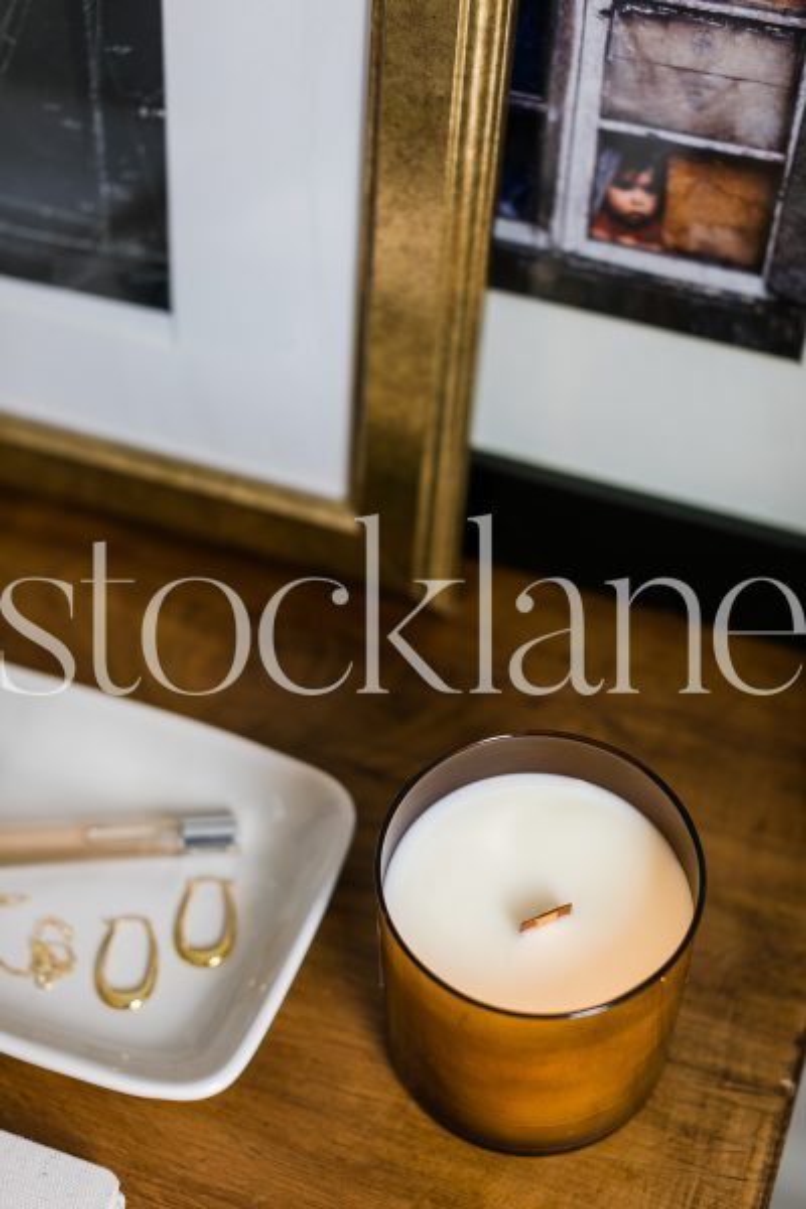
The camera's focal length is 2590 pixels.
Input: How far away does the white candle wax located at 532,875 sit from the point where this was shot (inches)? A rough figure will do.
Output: 27 in.
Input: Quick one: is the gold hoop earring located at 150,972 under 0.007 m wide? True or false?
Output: false
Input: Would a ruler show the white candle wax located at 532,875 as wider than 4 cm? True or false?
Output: true
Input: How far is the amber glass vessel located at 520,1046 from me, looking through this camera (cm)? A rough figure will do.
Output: About 64 cm.
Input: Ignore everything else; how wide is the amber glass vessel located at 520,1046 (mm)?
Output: Probably around 76 mm.
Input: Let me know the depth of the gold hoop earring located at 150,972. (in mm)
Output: Depth: 726 mm.
